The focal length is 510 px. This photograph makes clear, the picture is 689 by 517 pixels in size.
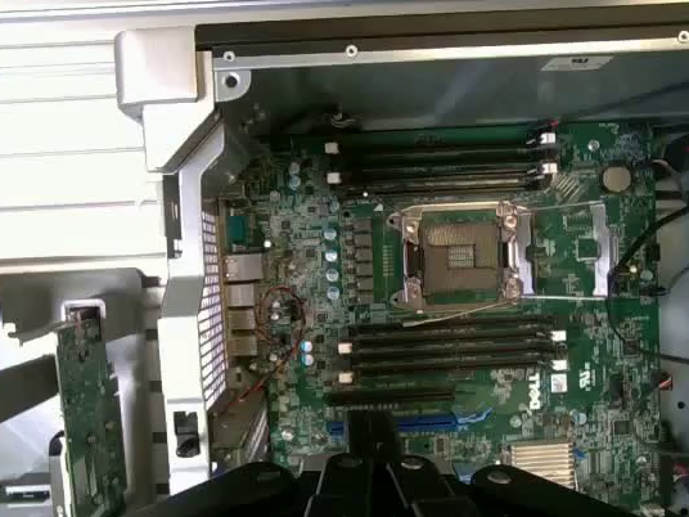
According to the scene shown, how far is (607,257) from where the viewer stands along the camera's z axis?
307 millimetres

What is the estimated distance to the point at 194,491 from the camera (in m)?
0.094

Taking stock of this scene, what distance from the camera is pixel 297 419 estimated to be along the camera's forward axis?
1.178ft

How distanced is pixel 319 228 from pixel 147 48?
17.6cm

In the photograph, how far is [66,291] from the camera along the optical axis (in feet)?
1.198

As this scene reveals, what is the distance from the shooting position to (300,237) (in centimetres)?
36.0

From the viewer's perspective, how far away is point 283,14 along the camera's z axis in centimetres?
37.3

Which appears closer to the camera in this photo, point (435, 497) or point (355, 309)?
point (435, 497)

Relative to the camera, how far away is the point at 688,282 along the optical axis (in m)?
0.373

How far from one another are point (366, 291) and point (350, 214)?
0.056m

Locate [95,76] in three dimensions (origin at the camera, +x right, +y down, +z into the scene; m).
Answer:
(-0.184, -0.135, 0.373)

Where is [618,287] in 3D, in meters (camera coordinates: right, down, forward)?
(0.195, 0.021, 0.362)

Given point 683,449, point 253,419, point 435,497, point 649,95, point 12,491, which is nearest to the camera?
point 435,497

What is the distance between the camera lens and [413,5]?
1.233ft

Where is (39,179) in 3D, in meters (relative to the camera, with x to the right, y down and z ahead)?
(-0.229, -0.059, 0.374)

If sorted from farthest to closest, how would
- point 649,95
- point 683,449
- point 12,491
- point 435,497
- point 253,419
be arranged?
1. point 683,449
2. point 12,491
3. point 649,95
4. point 253,419
5. point 435,497

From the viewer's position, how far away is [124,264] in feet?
1.232

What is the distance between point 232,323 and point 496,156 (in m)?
0.219

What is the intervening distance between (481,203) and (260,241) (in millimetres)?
159

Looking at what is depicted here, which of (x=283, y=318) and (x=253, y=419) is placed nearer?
(x=253, y=419)

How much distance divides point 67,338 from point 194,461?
14.1cm

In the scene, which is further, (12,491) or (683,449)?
(683,449)
